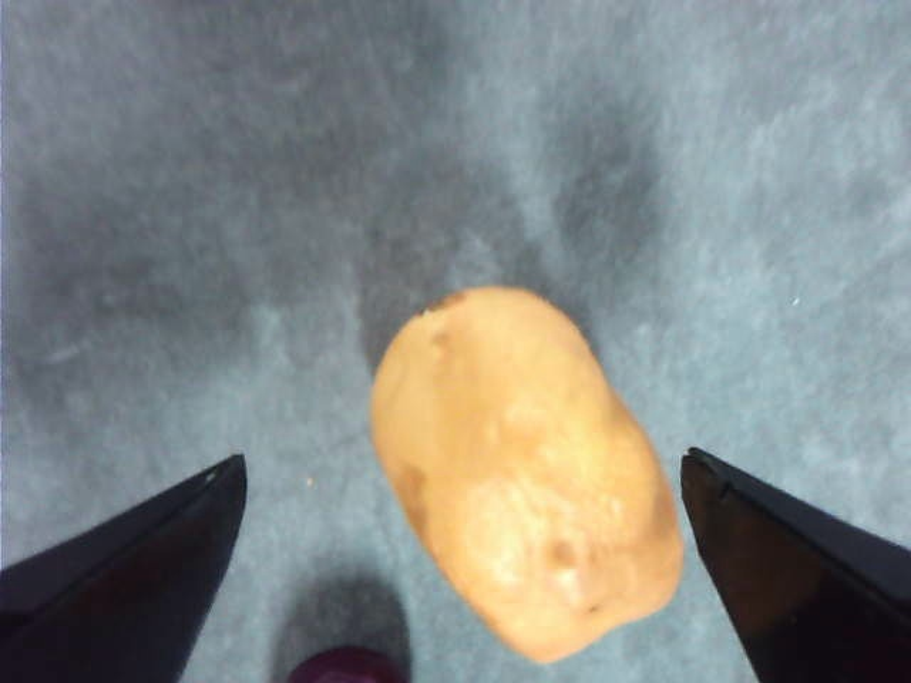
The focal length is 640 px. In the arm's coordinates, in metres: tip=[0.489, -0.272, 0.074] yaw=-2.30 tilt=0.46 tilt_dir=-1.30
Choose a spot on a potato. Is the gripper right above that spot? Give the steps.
Potato: pixel (523, 470)
Spot straight below the gripper: (465, 472)
Gap right in the picture ≈ 0.011 m
Gap up in the picture ≈ 0.001 m
Picture right, in the arm's axes = (cos(yaw), sin(yaw)) = (cos(-2.30), sin(-2.30)) = (-0.666, -0.746)
Picture up, in the arm's axes = (-sin(yaw), cos(yaw)) = (0.746, -0.666)
Move = gap right · picture right + gap up · picture up = 0.011 · (-0.666, -0.746) + 0.001 · (0.746, -0.666) = (-0.007, -0.009) m
Goal = tip + move = (0.489, -0.272) + (-0.007, -0.009) = (0.482, -0.281) m
Length of the move = √((-0.007)² + (-0.009)²) = 0.011 m
Lined up (within 0.02 m)? 0.011 < 0.02, so yes
